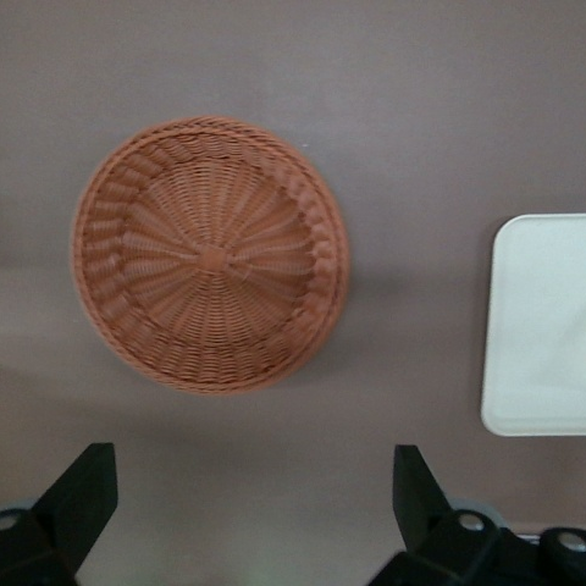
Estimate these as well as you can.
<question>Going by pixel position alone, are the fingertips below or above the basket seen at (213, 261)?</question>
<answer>below</answer>
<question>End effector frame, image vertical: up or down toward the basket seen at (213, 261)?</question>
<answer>up</answer>
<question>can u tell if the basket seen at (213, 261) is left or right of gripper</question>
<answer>left</answer>
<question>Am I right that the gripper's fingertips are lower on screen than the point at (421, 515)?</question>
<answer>no</answer>
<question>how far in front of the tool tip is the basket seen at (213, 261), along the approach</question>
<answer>38.5 cm</answer>
